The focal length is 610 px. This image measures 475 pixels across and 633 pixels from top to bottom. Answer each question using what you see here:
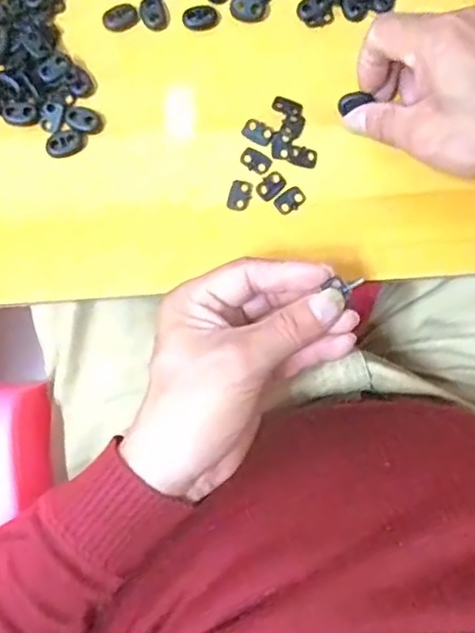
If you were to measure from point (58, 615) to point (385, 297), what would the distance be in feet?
1.087

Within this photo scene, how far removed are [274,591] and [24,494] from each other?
15.9cm

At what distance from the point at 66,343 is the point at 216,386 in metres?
0.130

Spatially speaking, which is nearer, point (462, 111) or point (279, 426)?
point (462, 111)

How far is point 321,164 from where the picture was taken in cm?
36.7

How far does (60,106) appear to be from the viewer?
36.4 centimetres

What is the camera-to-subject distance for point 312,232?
36.6cm

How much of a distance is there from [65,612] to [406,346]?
28.5 centimetres

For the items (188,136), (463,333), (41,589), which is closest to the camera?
(41,589)

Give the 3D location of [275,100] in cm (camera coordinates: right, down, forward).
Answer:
(2.4, -13.3, 36.9)

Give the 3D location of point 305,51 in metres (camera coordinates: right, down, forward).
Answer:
(0.043, -0.167, 0.374)

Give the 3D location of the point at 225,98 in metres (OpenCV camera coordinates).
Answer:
(-0.008, -0.135, 0.369)

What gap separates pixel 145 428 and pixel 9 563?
90mm

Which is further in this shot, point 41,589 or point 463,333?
point 463,333

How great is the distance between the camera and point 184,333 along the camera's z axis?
0.997 feet

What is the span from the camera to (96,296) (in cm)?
37.6

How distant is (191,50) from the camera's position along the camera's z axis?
1.216ft

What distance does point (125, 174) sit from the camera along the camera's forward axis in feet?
1.211

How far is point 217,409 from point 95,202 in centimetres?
15.8

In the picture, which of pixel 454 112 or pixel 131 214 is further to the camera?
pixel 131 214

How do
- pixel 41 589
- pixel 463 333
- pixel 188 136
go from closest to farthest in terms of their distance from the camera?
pixel 41 589, pixel 188 136, pixel 463 333

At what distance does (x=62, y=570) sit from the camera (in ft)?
0.974

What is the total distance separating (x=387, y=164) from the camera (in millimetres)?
372
